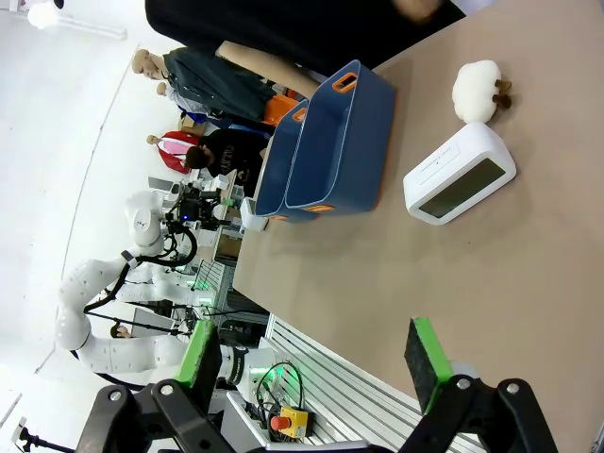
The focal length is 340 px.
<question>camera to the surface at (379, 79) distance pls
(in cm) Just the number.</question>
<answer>56.4</answer>
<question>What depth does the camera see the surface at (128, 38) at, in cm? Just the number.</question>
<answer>403.1</answer>
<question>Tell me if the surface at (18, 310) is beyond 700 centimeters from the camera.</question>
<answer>Nope</answer>
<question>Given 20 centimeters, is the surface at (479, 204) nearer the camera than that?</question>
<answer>Nope</answer>
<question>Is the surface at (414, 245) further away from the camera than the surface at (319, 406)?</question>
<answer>Nope</answer>
